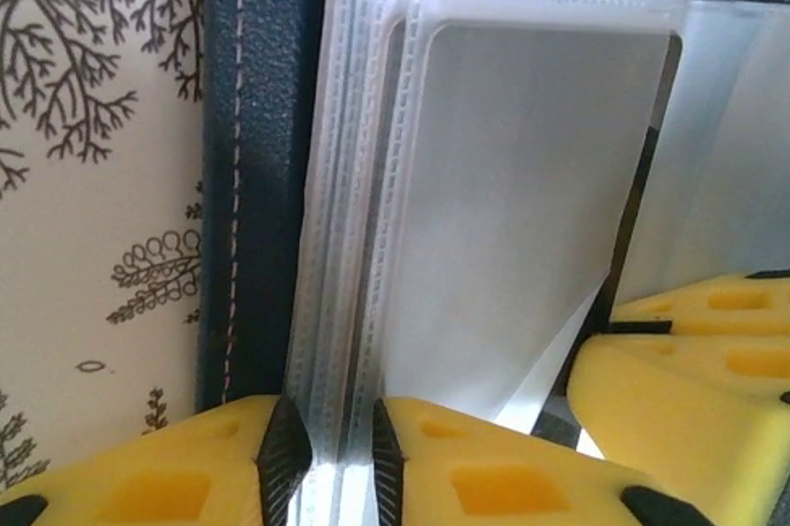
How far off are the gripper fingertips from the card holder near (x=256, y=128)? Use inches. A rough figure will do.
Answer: 2 inches
